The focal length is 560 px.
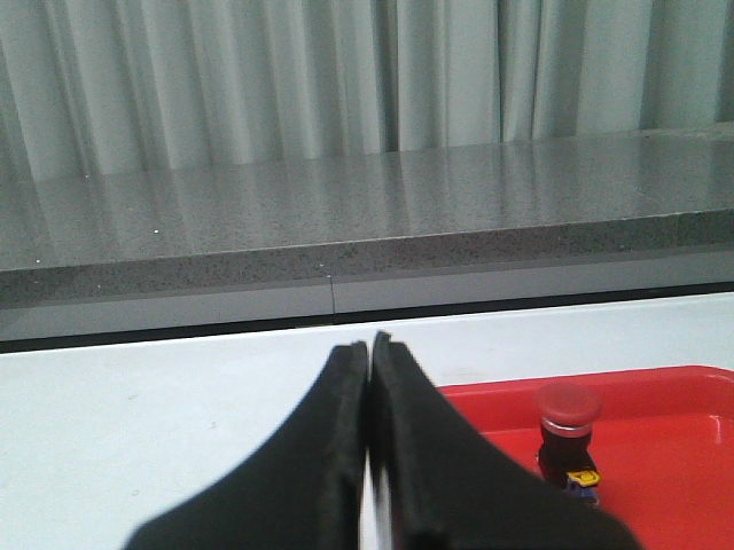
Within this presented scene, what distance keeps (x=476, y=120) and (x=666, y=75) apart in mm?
423

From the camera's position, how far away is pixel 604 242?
607mm

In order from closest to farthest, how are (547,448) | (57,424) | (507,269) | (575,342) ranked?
(547,448), (57,424), (575,342), (507,269)

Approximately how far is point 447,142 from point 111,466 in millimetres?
921

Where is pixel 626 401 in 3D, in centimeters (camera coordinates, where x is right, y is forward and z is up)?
(19.7, 43.4, -11.4)

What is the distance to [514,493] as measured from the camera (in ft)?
0.200

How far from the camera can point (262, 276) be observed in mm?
613

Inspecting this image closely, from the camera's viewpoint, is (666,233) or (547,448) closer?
(547,448)

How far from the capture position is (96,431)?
476 millimetres

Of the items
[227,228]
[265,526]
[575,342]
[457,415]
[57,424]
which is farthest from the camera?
[227,228]

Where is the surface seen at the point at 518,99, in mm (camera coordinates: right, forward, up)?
(308, 1155, 311)

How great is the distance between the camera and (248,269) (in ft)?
1.999

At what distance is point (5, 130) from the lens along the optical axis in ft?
3.710

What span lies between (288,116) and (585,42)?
0.630 metres

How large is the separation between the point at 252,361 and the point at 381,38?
780 millimetres

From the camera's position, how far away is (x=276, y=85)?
3.769 ft

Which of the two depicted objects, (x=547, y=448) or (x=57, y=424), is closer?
(x=547, y=448)

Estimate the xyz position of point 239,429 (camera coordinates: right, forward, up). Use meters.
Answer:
(-0.105, 0.466, -0.145)

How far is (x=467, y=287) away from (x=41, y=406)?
17.06 inches

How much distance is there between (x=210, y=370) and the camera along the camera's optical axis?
558 mm

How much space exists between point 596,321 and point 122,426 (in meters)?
0.472

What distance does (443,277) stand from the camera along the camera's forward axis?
0.624 meters

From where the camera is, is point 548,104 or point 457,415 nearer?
point 457,415
